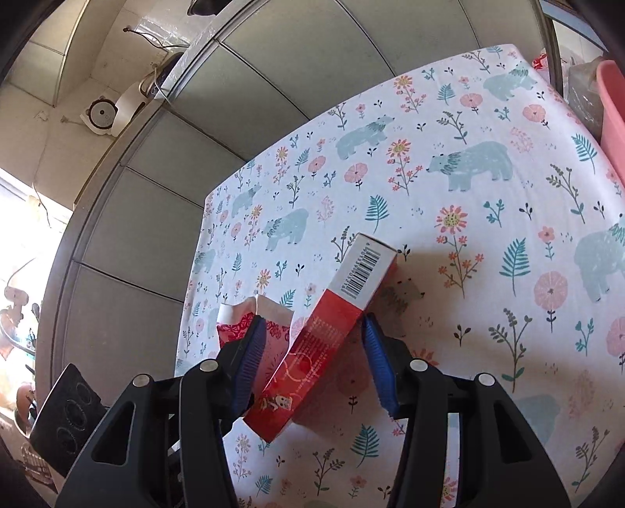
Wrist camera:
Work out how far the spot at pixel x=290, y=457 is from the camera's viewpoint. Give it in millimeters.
139mm
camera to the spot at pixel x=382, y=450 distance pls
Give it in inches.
4.2in
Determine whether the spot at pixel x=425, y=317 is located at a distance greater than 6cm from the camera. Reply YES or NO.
YES
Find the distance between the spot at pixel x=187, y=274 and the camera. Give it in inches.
28.1in
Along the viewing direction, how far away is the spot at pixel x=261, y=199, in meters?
0.292m
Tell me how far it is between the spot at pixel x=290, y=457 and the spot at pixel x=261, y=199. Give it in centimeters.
27.8cm
